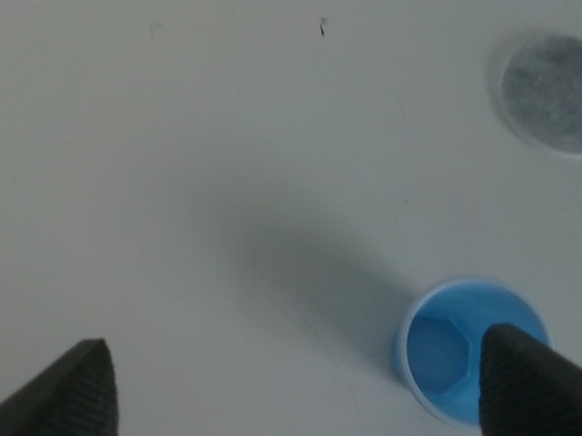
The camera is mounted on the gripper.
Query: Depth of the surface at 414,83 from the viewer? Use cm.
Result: 40.8 centimetres or so.
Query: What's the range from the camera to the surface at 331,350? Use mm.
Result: About 348 millimetres.
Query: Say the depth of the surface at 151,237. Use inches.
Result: Approximately 14.3 inches.
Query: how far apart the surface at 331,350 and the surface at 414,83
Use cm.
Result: roughly 18.8 centimetres
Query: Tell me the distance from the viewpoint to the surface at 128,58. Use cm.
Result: About 39.7 centimetres from the camera.
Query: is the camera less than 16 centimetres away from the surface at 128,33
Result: no
